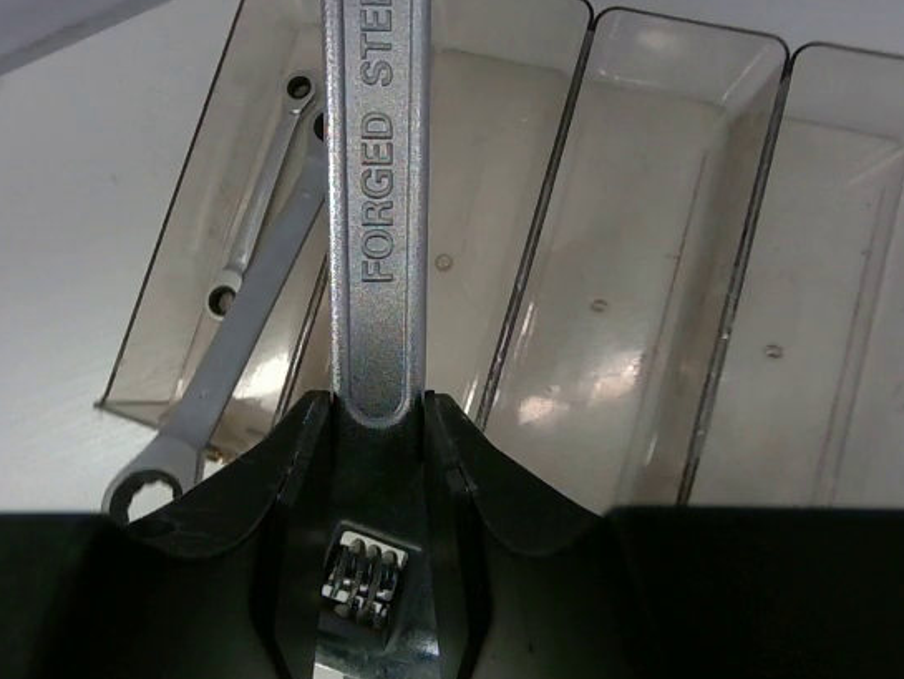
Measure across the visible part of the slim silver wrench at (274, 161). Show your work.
Actual size ≈ 13.8 cm
Edge pixels: (218, 319), (306, 74)
Size in the image = sqrt((306 - 218)^2 + (319 - 74)^2) = 260 px
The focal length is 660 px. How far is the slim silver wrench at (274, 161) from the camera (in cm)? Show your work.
Depth = focal length * actual size / size in the image = 660 * 13.8 / 260 = 35.0 cm
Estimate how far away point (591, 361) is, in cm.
30.9
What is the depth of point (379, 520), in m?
0.146
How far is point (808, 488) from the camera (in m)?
0.286
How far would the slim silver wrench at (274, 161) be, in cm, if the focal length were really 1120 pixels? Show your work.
Depth = focal length * actual size / size in the image = 1120 * 13.8 / 260 = 59.4 cm
